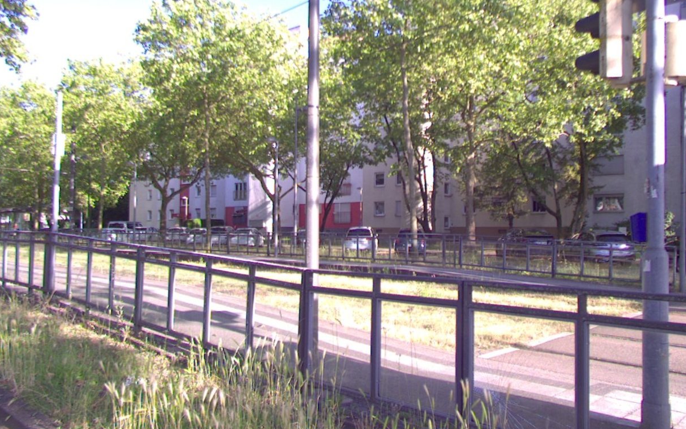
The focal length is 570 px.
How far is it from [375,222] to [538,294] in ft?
140

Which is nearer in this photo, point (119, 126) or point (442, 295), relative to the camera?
point (442, 295)

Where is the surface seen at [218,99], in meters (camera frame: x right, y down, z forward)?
(-6.53, -5.88, 30.29)

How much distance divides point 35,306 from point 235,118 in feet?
99.2

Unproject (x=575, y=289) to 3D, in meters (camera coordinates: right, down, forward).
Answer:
(5.08, 1.59, 12.14)

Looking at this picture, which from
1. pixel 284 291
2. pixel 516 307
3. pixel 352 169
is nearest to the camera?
pixel 516 307

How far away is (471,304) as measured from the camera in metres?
10.0

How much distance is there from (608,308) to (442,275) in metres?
4.95

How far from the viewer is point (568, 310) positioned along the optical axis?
9117mm

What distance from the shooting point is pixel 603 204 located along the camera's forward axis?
135ft

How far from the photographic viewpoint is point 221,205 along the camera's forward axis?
6935 centimetres

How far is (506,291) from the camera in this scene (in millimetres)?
12358

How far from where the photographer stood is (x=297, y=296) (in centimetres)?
1135

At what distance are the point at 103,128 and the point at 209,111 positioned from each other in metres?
12.6

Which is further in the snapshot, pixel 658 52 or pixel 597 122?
pixel 597 122

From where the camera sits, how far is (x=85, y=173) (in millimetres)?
58653

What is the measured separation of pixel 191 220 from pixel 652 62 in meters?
72.5

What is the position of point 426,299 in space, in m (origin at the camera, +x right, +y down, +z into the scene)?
(1.55, 1.51, 10.32)

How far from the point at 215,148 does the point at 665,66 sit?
105 feet

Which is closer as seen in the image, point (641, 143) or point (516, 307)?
point (516, 307)

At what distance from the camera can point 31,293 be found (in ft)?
29.7

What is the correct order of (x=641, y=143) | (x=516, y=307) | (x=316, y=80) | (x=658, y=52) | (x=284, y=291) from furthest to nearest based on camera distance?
1. (x=641, y=143)
2. (x=284, y=291)
3. (x=516, y=307)
4. (x=316, y=80)
5. (x=658, y=52)

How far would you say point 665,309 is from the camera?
9.54m
